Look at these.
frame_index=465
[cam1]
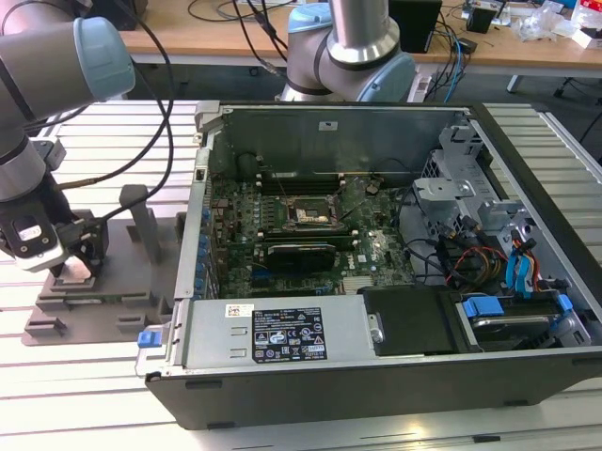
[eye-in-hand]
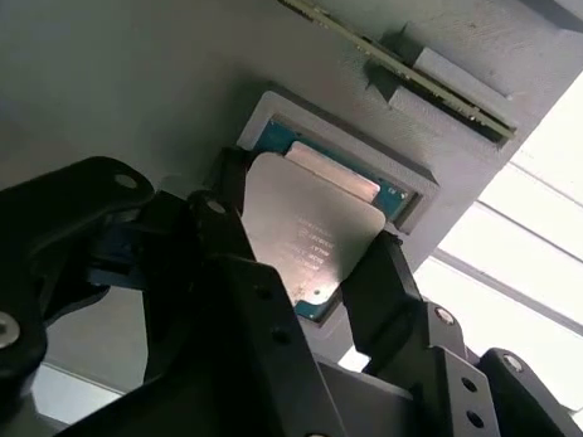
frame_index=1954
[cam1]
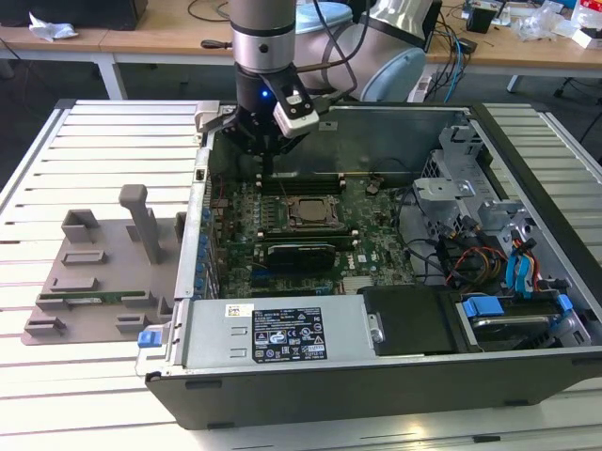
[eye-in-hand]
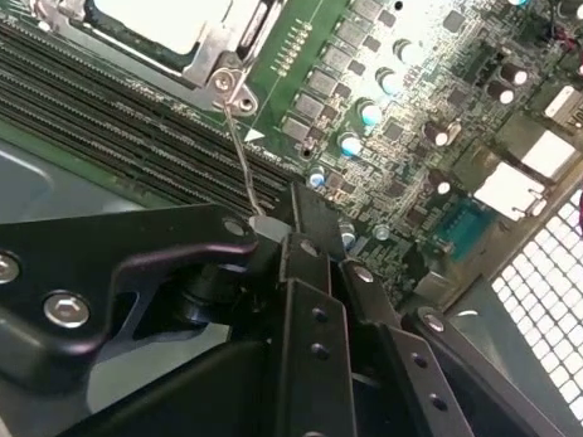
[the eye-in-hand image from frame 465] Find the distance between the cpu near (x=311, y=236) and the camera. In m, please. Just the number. 0.145
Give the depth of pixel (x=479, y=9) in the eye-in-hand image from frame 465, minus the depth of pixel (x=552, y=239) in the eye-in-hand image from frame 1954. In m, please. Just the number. -0.055
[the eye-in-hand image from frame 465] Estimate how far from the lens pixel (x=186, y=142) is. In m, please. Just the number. 0.149
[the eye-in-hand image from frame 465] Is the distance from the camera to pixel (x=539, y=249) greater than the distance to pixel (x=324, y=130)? Yes
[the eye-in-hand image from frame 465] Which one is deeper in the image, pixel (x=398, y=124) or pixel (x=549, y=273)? pixel (x=549, y=273)
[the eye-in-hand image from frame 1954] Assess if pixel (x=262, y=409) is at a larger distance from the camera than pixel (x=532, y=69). No
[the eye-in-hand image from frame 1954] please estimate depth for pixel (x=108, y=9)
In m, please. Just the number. 0.181
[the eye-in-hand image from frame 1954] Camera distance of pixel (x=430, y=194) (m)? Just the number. 0.229
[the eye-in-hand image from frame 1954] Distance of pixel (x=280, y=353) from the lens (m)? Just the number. 0.079
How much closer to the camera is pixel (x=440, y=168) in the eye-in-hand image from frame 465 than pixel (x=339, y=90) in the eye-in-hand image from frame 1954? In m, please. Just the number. 0.052
